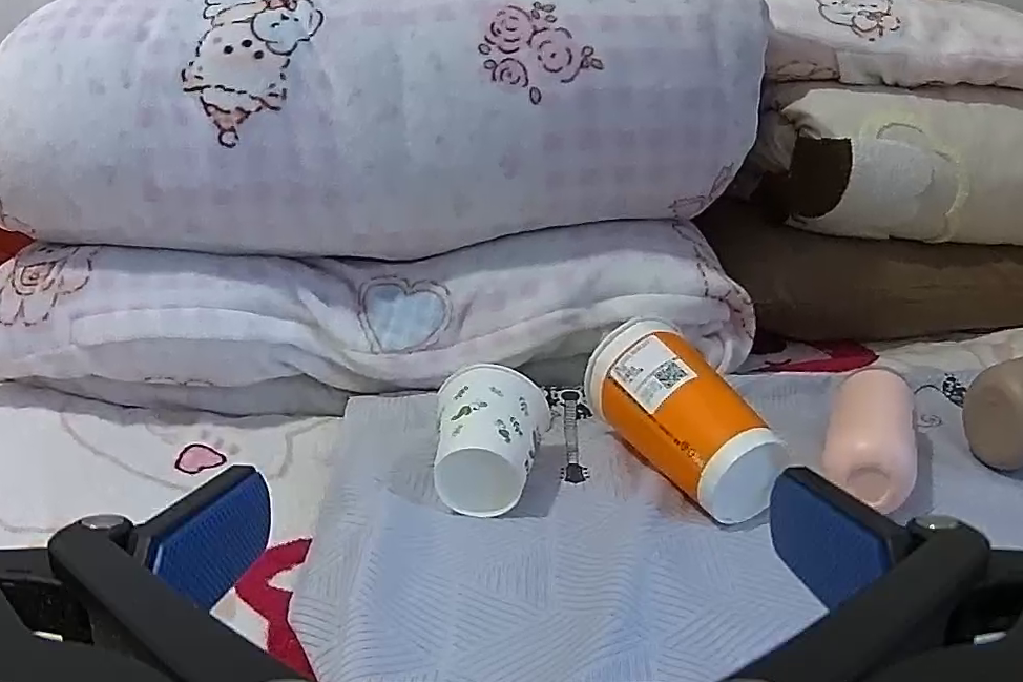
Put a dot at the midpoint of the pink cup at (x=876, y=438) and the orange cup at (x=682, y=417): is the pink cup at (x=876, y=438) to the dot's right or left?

right

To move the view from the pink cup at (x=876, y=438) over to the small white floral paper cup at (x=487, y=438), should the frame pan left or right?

left

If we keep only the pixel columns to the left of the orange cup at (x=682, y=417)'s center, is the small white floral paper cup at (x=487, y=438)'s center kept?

yes

